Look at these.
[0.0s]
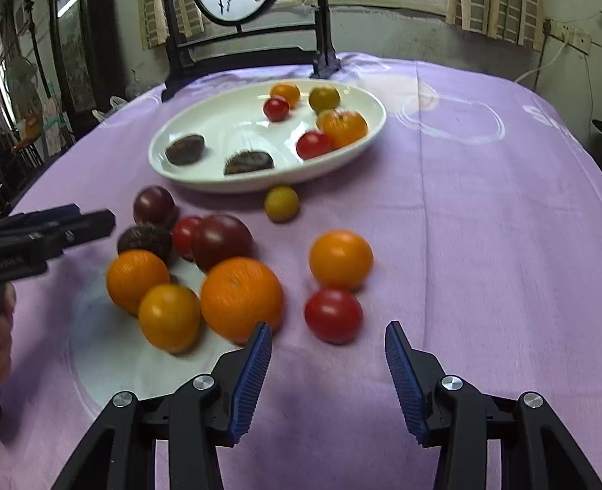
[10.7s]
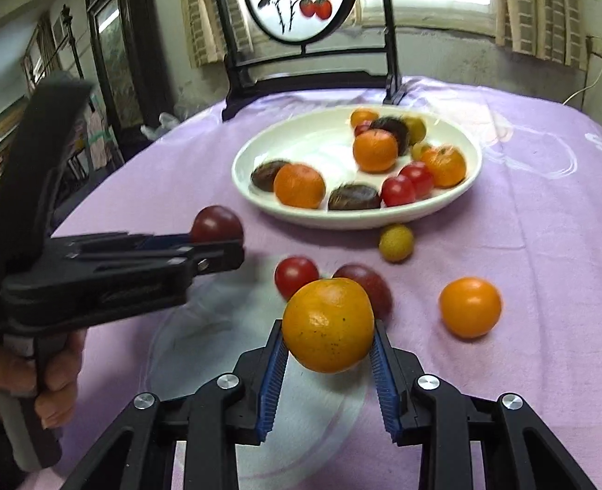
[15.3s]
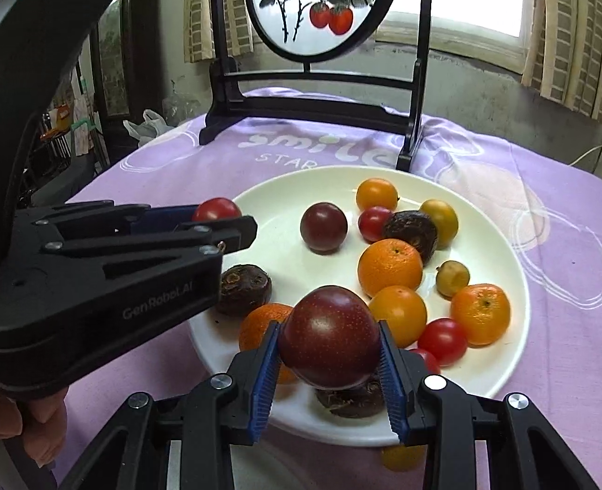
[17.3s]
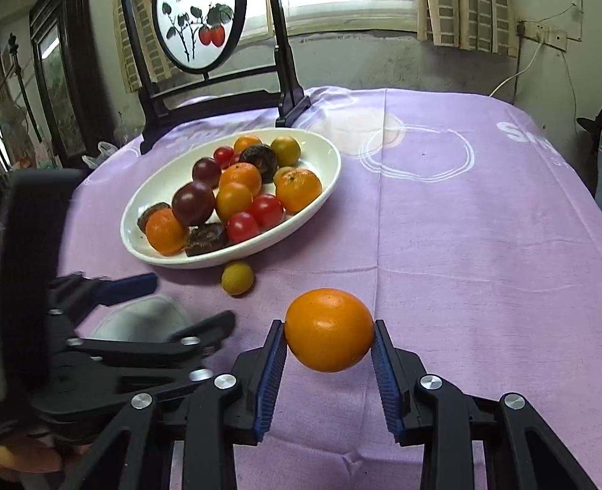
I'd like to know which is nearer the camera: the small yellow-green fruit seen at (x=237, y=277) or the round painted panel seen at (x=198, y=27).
The small yellow-green fruit
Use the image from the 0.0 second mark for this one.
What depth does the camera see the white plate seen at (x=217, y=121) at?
34 centimetres
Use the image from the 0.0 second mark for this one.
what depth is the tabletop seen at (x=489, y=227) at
18 centimetres
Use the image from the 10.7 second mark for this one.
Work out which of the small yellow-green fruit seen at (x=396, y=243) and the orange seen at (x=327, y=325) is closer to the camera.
The orange
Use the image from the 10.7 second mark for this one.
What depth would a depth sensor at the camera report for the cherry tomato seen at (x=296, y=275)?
18 centimetres
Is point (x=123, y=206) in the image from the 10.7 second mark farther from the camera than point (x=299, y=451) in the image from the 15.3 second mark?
Yes
